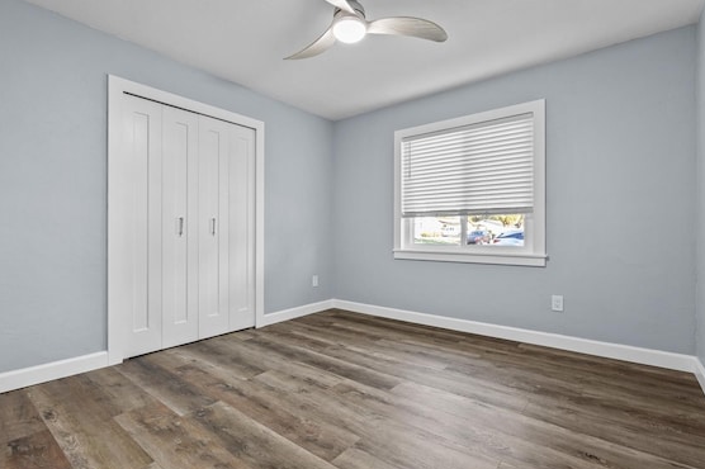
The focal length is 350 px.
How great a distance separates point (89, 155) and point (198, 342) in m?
1.81

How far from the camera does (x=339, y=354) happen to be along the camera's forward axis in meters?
2.94

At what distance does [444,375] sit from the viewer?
2.50 meters

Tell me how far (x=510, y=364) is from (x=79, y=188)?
137 inches

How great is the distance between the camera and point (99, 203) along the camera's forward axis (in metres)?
2.64

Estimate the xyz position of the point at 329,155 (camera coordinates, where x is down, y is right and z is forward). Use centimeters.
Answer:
(-108, -32, 474)

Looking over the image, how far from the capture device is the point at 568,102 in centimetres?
299

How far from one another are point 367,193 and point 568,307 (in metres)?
2.49

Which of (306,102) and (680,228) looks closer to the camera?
(680,228)

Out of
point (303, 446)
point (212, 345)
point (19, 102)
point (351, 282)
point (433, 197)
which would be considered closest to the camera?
point (303, 446)

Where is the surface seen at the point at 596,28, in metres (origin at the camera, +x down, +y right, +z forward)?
(-1.52, 1.80, 2.54)

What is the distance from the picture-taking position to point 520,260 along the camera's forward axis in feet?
10.6

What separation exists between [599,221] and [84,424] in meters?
3.76

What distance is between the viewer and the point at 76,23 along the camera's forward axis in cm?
251

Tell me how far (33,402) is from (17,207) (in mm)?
1222

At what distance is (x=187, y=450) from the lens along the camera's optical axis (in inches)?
64.9

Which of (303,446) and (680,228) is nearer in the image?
(303,446)

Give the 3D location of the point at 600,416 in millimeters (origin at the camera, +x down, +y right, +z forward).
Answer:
(1000, 1364, 1927)

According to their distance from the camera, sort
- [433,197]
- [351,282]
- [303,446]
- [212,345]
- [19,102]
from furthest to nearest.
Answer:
[351,282] → [433,197] → [212,345] → [19,102] → [303,446]

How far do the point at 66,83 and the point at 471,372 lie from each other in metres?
3.57

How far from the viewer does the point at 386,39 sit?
2726mm

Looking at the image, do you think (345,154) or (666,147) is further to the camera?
(345,154)

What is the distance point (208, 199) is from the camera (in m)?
3.38
